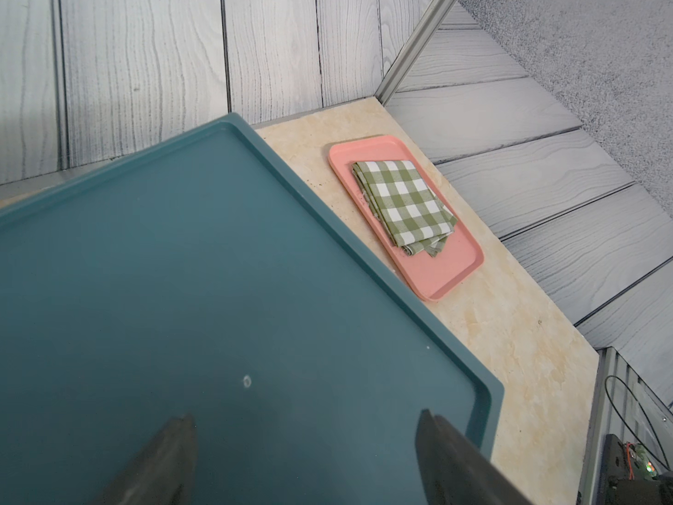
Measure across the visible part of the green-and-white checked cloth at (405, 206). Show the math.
Actual size ≈ 19.2 cm
Edge pixels: (369, 161), (440, 250)
Size in pixels = √((440 − 369)² + (250 − 161)²) = 114 px
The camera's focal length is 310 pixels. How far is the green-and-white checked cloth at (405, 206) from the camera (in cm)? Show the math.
Distance = focal length × actual size ÷ size in pixels = 310 × 19.2 ÷ 114 = 52.2 cm
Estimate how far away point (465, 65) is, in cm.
63.3
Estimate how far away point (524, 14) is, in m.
0.552
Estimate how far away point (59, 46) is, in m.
0.272
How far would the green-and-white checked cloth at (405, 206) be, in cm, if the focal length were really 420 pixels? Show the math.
Distance = focal length × actual size ÷ size in pixels = 420 × 19.2 ÷ 114 = 70.7 cm
